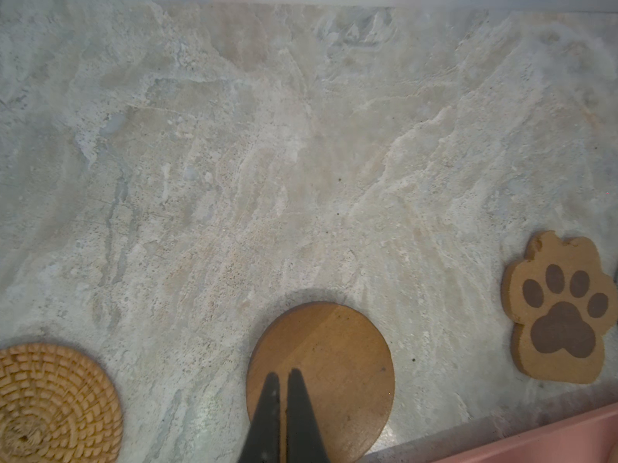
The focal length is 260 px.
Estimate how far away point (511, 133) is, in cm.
23.6
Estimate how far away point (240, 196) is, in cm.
19.4
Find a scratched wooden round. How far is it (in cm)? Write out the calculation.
Pixel: (322, 338)
Edges: (250, 360), (393, 399)
Apparent size = sqrt((393 - 250)^2 + (399 - 360)^2) = 148 px
True size: about 10.9 cm
Depth = focal length * true size / apparent size = 260 * 10.9 / 148 = 19.1 cm
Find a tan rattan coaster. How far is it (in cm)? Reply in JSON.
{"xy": [31, 407], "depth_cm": 16.2}
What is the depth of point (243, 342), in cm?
18.8
